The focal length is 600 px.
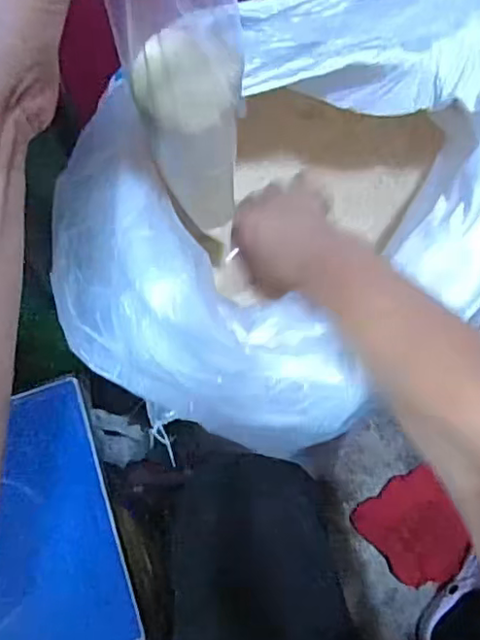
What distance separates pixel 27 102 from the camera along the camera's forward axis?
0.218m

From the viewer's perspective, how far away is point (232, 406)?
1.295 feet

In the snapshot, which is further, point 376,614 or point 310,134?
point 376,614

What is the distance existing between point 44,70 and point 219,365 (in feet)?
0.716

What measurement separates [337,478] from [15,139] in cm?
75.2

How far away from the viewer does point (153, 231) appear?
406mm

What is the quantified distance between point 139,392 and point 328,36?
278 millimetres

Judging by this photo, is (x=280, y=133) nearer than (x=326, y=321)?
No

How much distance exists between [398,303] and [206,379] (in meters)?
0.131

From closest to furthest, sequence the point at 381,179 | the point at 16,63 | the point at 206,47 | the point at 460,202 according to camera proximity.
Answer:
the point at 16,63, the point at 206,47, the point at 460,202, the point at 381,179

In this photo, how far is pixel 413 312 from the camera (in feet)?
1.195

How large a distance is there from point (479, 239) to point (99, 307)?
273 millimetres

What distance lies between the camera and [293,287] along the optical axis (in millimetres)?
441

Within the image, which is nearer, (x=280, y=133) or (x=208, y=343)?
(x=208, y=343)

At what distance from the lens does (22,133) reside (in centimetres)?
22.3

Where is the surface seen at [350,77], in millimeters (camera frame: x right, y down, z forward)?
(84, -184, 461)

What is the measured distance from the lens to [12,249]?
0.780ft

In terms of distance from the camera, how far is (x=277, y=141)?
0.607m

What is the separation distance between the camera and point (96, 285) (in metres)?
0.398

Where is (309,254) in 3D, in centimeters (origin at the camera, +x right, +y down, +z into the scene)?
(5.0, -4.7, 44.0)

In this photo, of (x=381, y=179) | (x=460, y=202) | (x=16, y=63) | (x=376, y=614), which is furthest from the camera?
(x=376, y=614)

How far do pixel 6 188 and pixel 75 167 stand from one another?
0.198 metres

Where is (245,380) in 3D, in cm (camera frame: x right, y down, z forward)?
(0.3, 4.0, 39.4)
